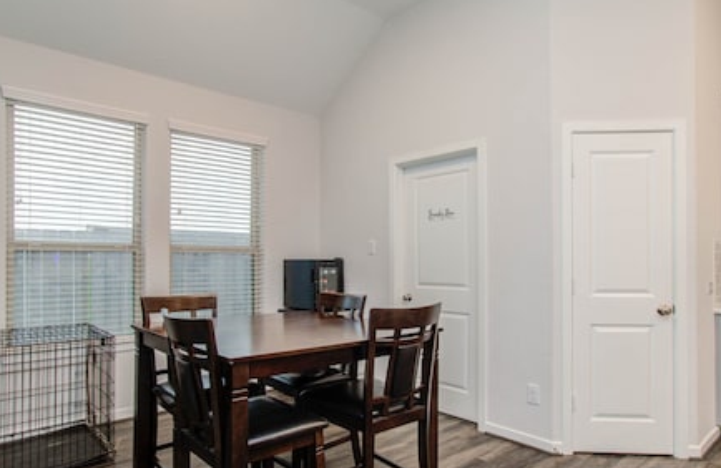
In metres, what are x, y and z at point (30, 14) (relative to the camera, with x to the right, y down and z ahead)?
(-2.23, -1.48, 3.30)

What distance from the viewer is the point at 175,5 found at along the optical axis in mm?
3675

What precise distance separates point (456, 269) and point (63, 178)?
10.1 ft

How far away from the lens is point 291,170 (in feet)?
16.3

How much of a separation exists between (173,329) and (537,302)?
93.3 inches

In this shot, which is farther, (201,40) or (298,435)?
(201,40)

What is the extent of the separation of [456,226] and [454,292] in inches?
20.8

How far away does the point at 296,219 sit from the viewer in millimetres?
4991

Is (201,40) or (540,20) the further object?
(201,40)

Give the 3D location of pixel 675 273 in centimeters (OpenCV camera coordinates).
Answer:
(198, 25, 305)

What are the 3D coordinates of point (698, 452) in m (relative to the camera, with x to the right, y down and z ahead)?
(2.13, 1.38, 3.00)

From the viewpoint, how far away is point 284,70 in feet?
15.0

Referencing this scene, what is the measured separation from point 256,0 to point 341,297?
2.50 metres

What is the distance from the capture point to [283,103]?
488cm

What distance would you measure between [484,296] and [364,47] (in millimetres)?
2654

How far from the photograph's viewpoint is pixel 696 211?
3.07 m

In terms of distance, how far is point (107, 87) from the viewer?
379cm

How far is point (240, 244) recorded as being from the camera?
4.65 m

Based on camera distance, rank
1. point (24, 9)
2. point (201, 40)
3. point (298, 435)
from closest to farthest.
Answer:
point (298, 435) → point (24, 9) → point (201, 40)

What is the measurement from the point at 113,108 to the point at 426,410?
329 centimetres

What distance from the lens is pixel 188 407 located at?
1827 mm

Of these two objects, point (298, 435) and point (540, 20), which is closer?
point (298, 435)

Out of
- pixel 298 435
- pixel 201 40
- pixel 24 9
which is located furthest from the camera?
pixel 201 40
